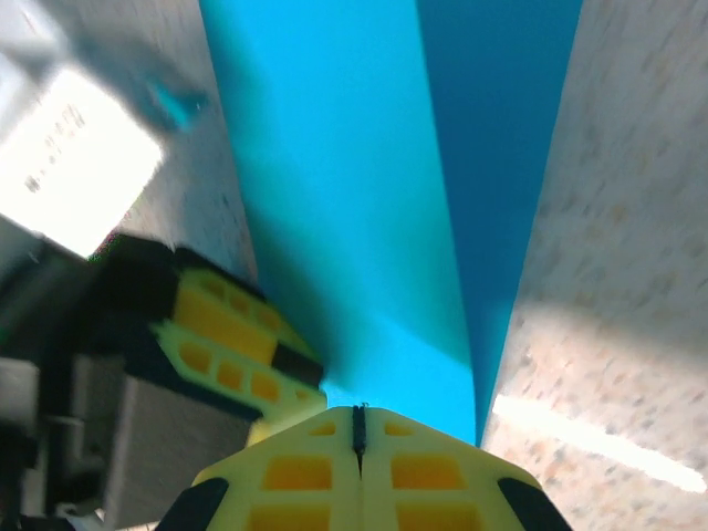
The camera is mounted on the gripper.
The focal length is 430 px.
- depth reading for the spot at pixel (x=586, y=124): 0.103 meters.
- point-to-point distance the spot at pixel (x=107, y=373)–the spot at pixel (x=479, y=251): 0.101 meters.
- depth to the spot at pixel (x=216, y=172): 0.179 meters.
- the spot at pixel (x=633, y=322) depth (from camera): 0.105 meters.
- camera depth of the spot at pixel (x=573, y=20): 0.100 meters.
